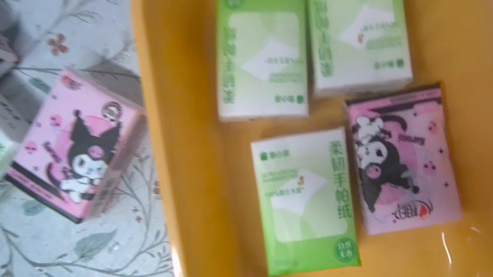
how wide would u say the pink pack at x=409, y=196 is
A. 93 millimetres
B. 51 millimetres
B
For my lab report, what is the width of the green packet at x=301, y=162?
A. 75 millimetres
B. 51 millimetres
B
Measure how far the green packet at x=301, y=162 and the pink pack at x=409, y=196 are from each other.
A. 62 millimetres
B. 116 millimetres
A
